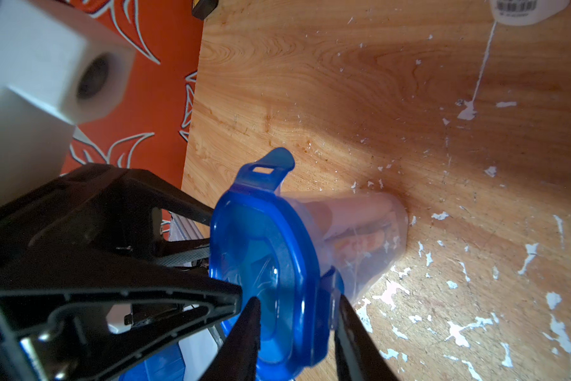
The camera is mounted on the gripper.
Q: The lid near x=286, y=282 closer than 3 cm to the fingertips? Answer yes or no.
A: Yes.
